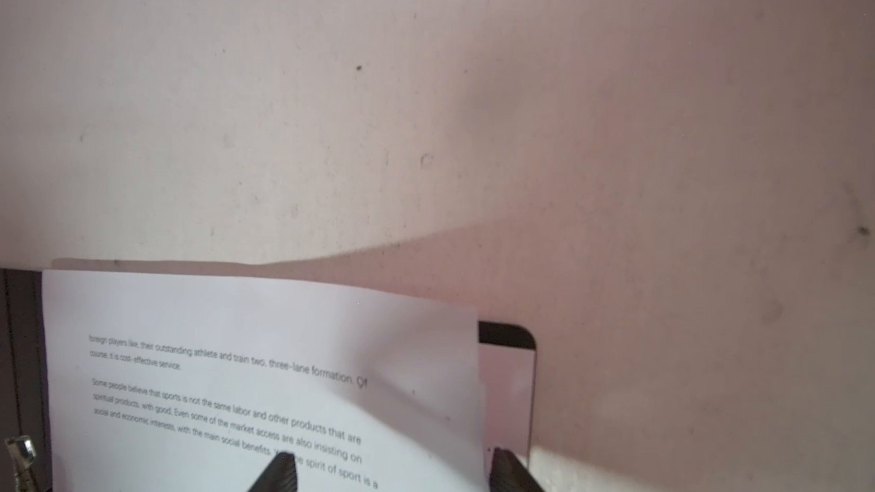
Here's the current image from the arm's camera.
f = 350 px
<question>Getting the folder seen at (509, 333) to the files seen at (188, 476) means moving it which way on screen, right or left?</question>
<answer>left</answer>
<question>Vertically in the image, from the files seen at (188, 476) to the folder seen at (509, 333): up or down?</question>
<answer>up</answer>
